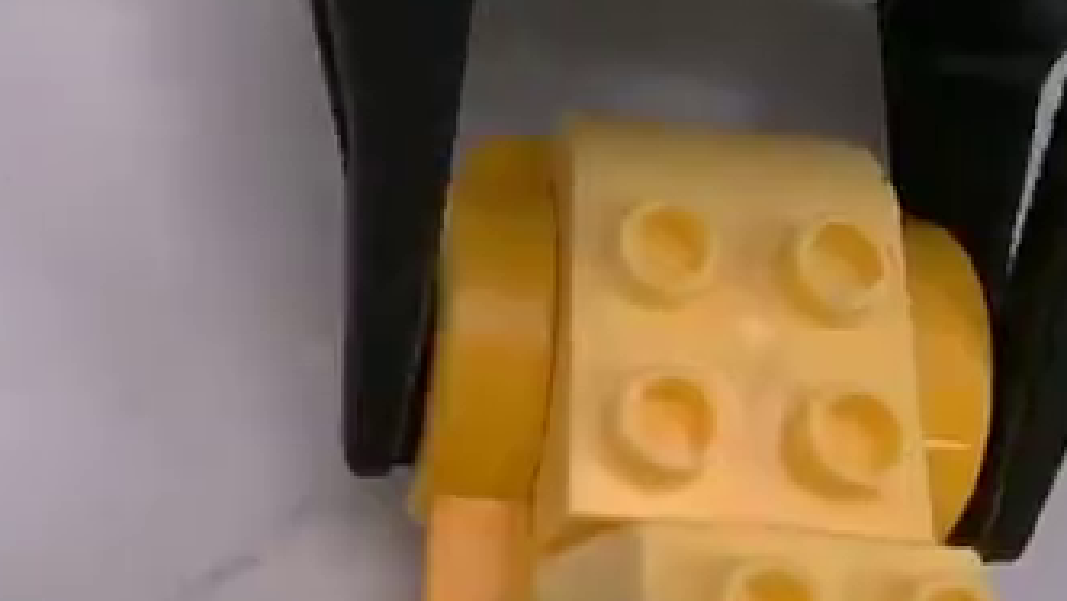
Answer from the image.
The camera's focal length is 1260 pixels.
Q1. I'd like to know the width of the yellow block seen at column 734, row 364.
A1. 3.3 cm

